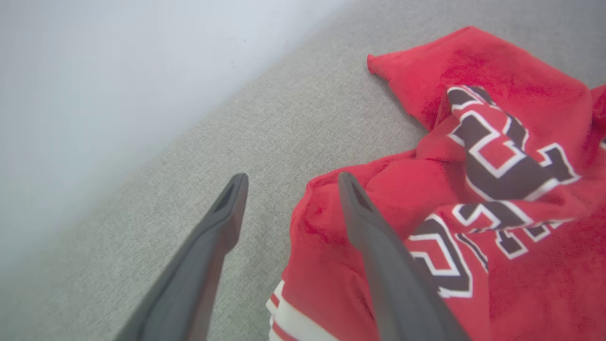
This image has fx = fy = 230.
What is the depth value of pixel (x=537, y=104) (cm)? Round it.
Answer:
approximately 15 cm
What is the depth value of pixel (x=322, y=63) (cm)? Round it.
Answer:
approximately 27 cm
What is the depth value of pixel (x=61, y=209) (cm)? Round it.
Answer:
approximately 33 cm
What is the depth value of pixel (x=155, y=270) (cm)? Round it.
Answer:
approximately 17 cm
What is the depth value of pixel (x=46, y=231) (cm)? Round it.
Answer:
approximately 33 cm
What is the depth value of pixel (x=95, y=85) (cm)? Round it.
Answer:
approximately 29 cm
